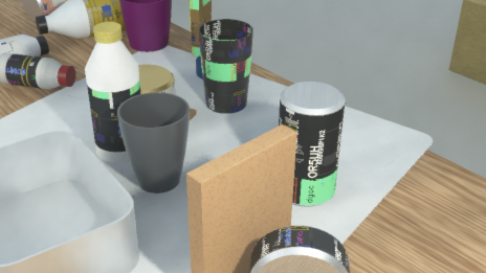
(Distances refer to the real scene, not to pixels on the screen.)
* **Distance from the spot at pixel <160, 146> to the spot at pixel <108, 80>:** 4.0 inches
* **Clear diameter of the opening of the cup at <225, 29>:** 2.6 inches
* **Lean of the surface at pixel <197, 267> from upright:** 0°
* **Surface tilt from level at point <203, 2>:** 90°
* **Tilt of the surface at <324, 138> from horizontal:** 90°
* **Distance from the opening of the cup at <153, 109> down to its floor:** 3.5 inches
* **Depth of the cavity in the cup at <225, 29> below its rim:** 4.1 inches
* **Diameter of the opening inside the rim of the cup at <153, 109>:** 2.8 inches
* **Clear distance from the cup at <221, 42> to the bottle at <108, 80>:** 4.2 inches
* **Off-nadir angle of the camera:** 57°
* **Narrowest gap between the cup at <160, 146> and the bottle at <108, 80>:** 0.6 inches
